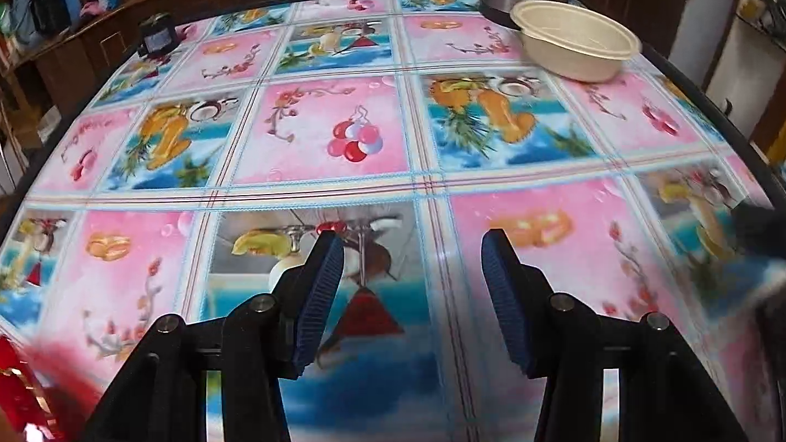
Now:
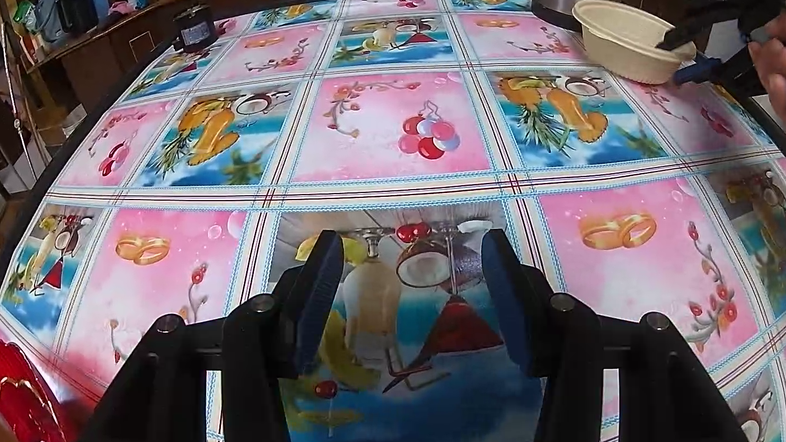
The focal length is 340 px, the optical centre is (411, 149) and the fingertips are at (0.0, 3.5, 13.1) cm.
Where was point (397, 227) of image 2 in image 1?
[317, 225]
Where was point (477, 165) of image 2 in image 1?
[395, 167]
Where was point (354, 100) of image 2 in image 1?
[293, 106]
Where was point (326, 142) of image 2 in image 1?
[265, 147]
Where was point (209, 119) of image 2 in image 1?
[167, 126]
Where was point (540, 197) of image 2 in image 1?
[452, 197]
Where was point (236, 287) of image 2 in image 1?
[184, 278]
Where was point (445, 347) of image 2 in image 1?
[352, 333]
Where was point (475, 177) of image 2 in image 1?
[392, 179]
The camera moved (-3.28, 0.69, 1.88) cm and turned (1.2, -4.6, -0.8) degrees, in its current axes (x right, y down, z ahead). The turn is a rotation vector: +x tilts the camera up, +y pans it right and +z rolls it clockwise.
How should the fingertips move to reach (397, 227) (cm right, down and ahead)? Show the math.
Same point in image 1: (317, 225)
Lens distortion: too large to triangulate
Estimated depth ≈ 17.5 cm
Right of the camera = (x − centre x) × depth ÷ focal length = (397 − 411) × 17.5 ÷ 340 = -0.7 cm
Down from the camera = (y − centre y) × depth ÷ focal length = (227 − 149) × 17.5 ÷ 340 = 4.0 cm
From the fingertips = (right, down, depth) − fingertips = (-0.7, 4.0, 17.5) − (0.0, 3.5, 13.1) = (-0.7, 0.5, 4.4) cm
Is that point where the fingertips would close? no
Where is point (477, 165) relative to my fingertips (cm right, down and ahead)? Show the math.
Same point in image 1: (395, 167)
Lens distortion: small
With the camera's turn undone = (395, 167) rotated by (-1.2, 4.6, 0.8) degrees = (422, 174)
Disparity in x = 422 − 477 = -55 px
Pixels from centre = 422 − 411 = 11 px
Depth = (focal length × move right − pixels from centre × move ahead) ÷ disparity = (340 × (-3.28) − 11 × 1.88) ÷ (-55) = (-1115.2 − 20.68) ÷ (-55) = -1135.88 ÷ (-55) = 20.7 cm
Right of the camera = (x − centre x) × depth ÷ focal length = (477 − 411) × 20.7 ÷ 340 = 4.0 cm
Down from the camera = (y − centre y) × depth ÷ focal length = (165 − 149) × 20.7 ÷ 340 = 1.0 cm
From the fingertips = (right, down, depth) − fingertips = (4.0, 1.0, 20.7) − (0.0, 3.5, 13.1) = (4.0, -2.5, 7.6) cm
Is that point where the fingertips would close? no
